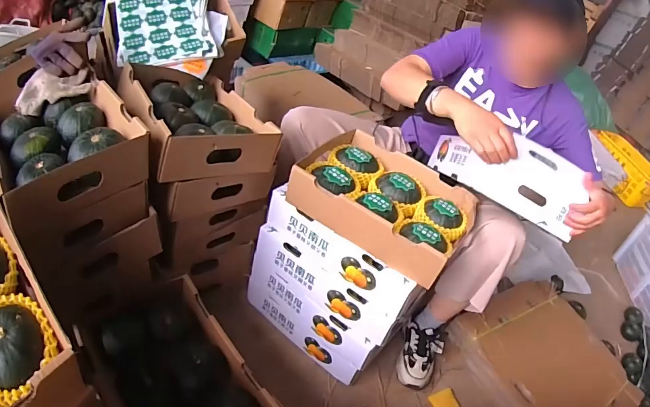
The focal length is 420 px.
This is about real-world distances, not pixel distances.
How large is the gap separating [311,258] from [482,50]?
23.87 inches

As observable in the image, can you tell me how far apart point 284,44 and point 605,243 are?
6.042 feet

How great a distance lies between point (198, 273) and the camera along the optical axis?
3.236ft

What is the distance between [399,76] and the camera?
821mm

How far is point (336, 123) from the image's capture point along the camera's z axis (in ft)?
3.34

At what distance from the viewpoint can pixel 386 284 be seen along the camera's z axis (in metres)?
0.77

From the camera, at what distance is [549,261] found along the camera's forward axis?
1398 mm

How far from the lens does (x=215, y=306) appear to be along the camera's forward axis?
102.8 centimetres

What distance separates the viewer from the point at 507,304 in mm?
1121

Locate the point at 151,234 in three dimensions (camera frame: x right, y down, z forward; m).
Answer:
(-0.305, 0.040, 0.674)

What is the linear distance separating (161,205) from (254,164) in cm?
20.0

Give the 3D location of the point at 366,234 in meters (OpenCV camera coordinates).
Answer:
(0.077, 0.057, 0.752)

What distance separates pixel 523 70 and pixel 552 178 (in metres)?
0.29

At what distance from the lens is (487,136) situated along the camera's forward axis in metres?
0.67

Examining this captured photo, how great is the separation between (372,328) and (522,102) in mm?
625

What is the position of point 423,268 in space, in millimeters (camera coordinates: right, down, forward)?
(175, 115, 716)

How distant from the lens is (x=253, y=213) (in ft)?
3.04

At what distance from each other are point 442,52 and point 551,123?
0.32m
